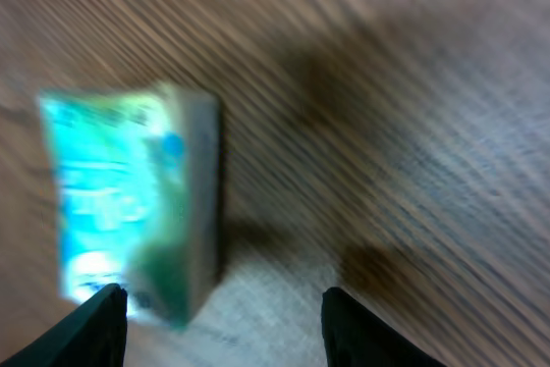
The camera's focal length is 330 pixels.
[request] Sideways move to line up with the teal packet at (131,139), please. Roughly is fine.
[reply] 1 in to the left
